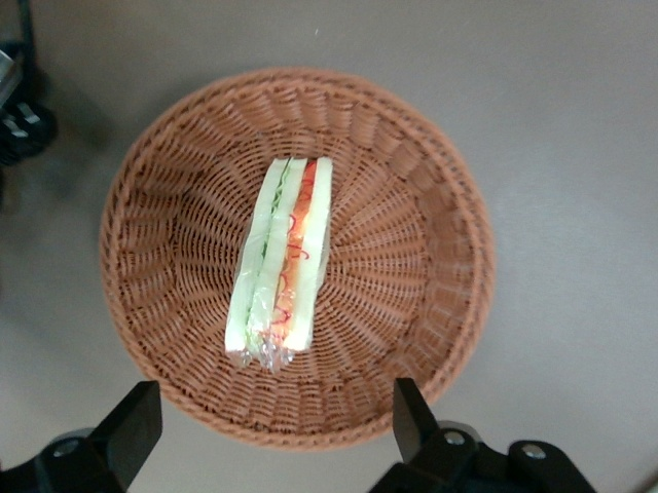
In the wrist camera image, the vertical offset of the sandwich from the gripper's pointing line is 1.2 inches up.
Along the gripper's pointing direction, the reddish-brown basket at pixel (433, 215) lies ahead of the fingertips by 6.2 inches.
Lining my fingers up with the sandwich takes a sideways move of 0.7 inches left.
